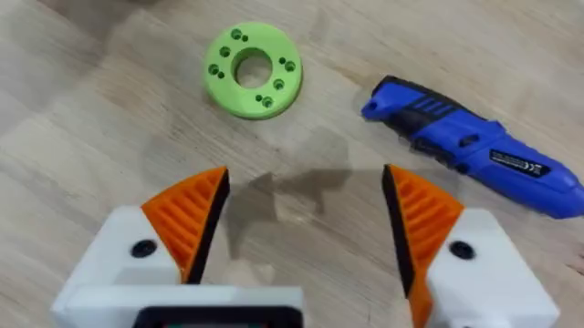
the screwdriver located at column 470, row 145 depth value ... 256 mm
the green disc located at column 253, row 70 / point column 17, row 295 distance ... 305 mm
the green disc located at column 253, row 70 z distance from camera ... 319 mm
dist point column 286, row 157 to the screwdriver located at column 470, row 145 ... 155 mm
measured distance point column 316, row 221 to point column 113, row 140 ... 207 mm
